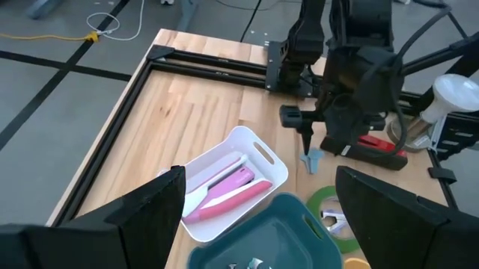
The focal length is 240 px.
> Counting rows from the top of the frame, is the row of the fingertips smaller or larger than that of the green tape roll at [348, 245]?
Smaller.
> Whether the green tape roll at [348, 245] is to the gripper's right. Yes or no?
Yes.
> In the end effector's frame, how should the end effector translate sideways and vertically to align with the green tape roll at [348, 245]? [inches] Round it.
Right 7 inches; down 11 inches.
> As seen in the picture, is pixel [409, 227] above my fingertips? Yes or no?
No.
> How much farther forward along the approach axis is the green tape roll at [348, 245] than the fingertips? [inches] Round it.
About 9 inches.
